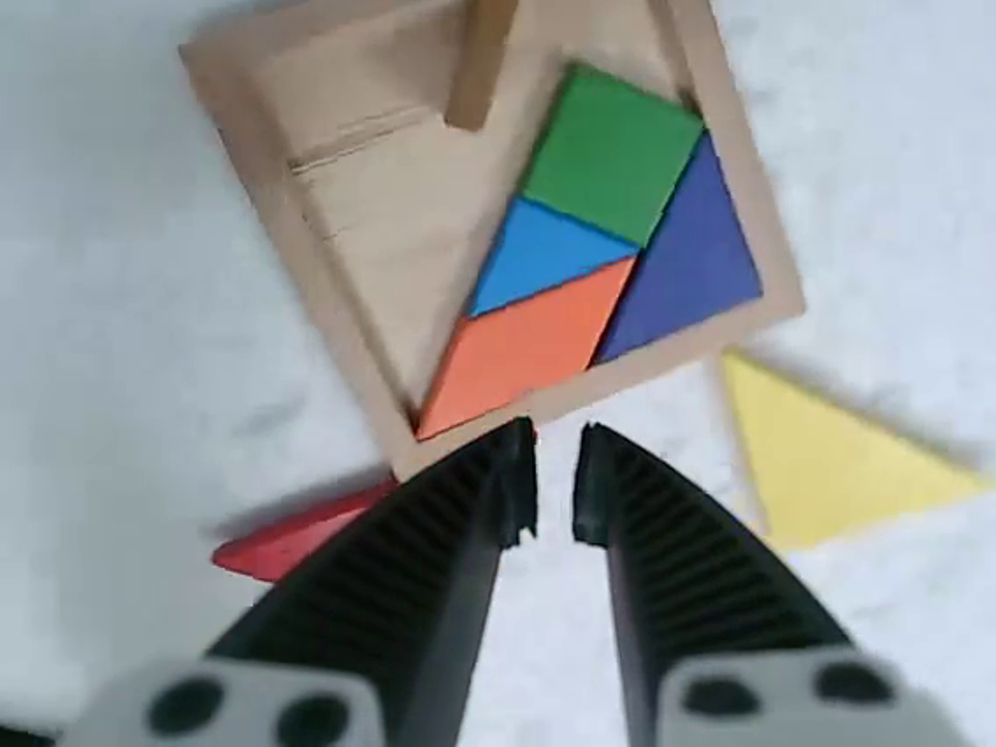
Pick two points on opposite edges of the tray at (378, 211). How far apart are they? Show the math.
True size ≈ 12.1 cm
Edge pixels: (282, 257), (731, 75)
Size in the image = √((731 − 282)² + (257 − 75)²) = 484 px
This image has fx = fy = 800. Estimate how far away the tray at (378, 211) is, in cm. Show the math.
Depth = focal length × true size ÷ size in the image = 800 × 12.1 ÷ 484 = 20.0 cm
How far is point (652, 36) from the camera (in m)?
0.198
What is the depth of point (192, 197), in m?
0.196
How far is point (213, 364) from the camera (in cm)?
20.8
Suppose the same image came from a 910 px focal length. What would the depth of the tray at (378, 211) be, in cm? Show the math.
Depth = focal length × true size ÷ size in the image = 910 × 12.1 ÷ 484 = 22.8 cm
